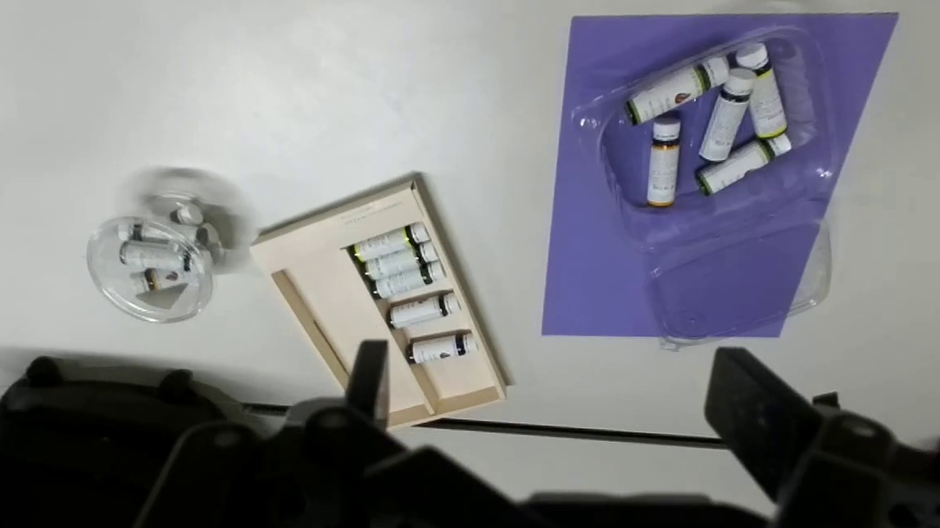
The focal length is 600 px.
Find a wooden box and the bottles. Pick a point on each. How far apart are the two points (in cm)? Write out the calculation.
Wooden box: at (342, 303), depth: about 66.3 cm
Bottles: at (727, 122), depth: about 50.5 cm
Gap in the image plane: about 38.1 cm
Depth gap = 66.3 - 50.5 = 15.8 cm
Total distance = sqrt(gap in the image plane^2 + depth gap^2) = sqrt(38.1^2 + 15.8^2) = 41.2 cm
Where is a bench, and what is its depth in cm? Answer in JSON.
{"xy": [437, 97], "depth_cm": 53.8}
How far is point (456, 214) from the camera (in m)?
0.600
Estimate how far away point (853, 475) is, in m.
0.093
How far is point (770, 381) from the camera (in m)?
0.135
